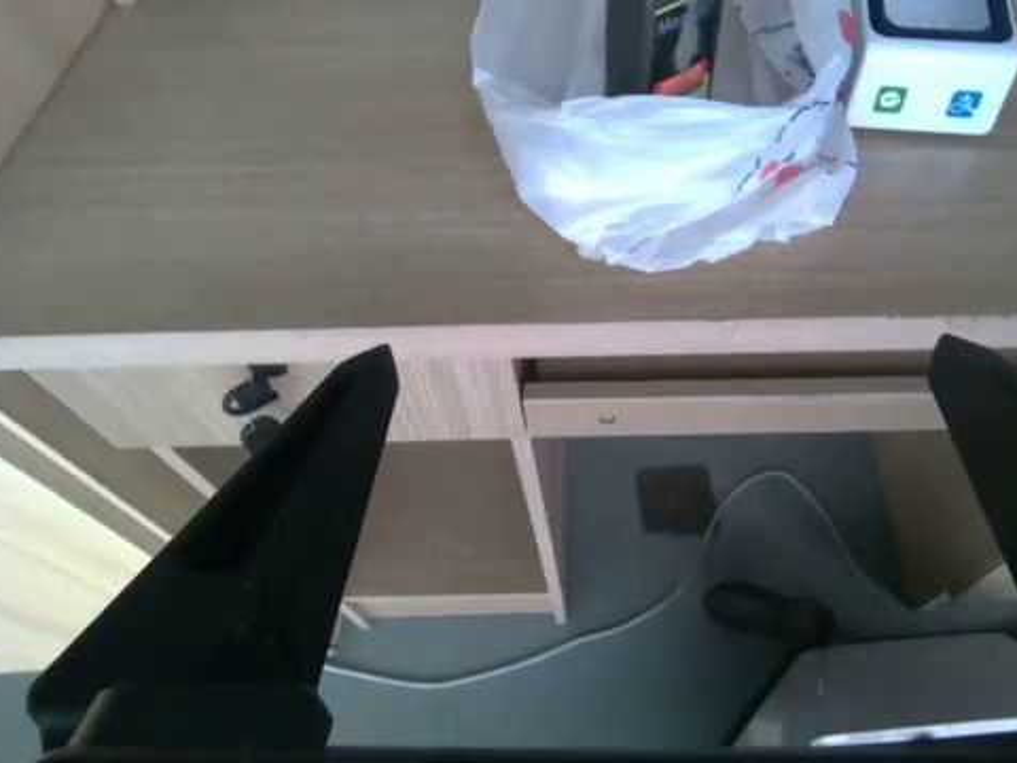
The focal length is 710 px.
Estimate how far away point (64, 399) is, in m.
0.411
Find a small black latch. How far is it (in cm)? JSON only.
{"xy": [253, 393], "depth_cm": 37.7}
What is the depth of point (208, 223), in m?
0.381
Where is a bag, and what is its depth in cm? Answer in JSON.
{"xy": [668, 181], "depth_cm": 31.8}
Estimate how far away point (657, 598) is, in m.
0.913
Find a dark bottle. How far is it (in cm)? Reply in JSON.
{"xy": [649, 64], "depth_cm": 35.7}
